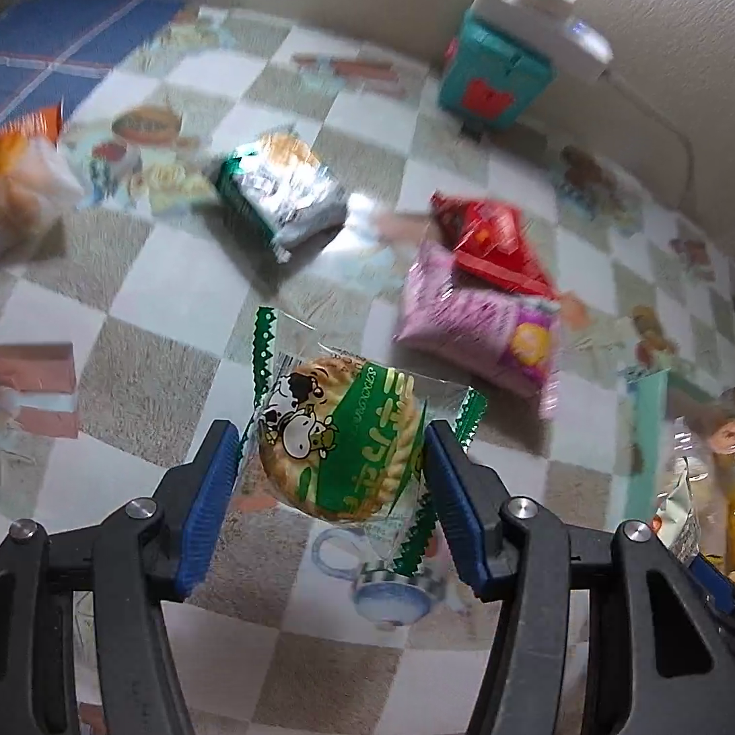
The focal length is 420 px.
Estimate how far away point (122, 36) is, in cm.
28.8
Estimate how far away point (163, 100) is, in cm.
26.3
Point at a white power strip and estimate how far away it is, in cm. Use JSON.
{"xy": [543, 19], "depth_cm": 22.4}
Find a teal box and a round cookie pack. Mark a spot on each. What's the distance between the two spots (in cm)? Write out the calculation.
Teal box: at (493, 77), depth ≈ 27.6 cm
Round cookie pack: at (345, 444), depth ≈ 10.9 cm
Gap across the image ≈ 26.9 cm
Depth gap = 27.6 − 10.9 = 16.7 cm
Total distance = √(gap across the image² + depth gap²) = √(26.9² + 16.7²) = 31.7 cm
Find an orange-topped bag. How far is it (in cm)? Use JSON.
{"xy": [11, 190], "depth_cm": 17.0}
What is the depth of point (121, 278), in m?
0.208
